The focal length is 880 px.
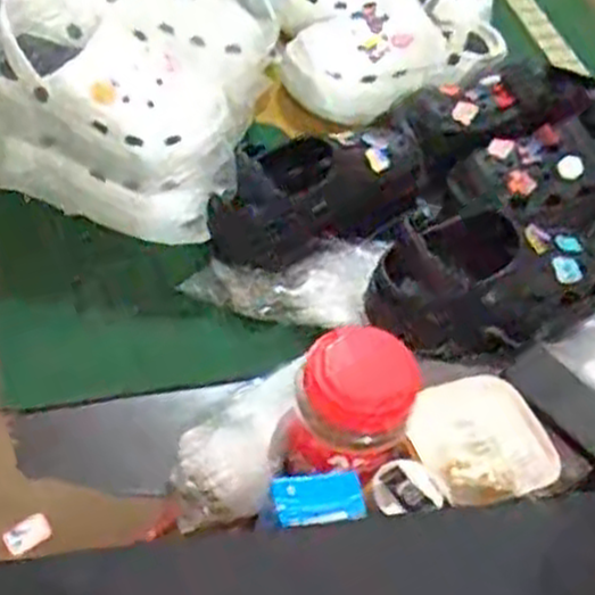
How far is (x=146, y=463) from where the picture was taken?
0.736 meters

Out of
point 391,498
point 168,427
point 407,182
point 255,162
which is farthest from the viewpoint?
point 407,182

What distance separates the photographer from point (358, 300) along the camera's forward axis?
849 mm

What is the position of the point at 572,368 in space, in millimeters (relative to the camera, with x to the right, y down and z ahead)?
(253, 67, 854)

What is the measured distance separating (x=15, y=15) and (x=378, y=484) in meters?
0.527

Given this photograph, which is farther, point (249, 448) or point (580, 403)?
point (580, 403)

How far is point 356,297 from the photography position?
84.9 cm

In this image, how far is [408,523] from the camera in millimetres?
638

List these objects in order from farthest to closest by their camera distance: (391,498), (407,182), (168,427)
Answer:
(407,182) > (168,427) > (391,498)

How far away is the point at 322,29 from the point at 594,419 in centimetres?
52.8

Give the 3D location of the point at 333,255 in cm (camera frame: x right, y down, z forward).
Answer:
(3.4, -4.1, 87.6)

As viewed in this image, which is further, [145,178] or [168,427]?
[145,178]

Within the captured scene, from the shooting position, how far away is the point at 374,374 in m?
0.673

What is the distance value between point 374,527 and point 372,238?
329 millimetres

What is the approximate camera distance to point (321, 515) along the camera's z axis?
2.079 ft

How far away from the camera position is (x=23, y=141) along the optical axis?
0.823m

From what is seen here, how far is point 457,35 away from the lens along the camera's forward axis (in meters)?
1.055

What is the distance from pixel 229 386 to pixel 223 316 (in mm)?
88

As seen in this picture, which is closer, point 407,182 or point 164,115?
point 164,115

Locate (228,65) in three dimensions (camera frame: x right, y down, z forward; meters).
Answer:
(-0.070, -0.230, 0.878)

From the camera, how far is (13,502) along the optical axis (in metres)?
0.726

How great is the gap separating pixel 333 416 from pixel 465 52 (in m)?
0.548

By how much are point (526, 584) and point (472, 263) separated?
31.5cm
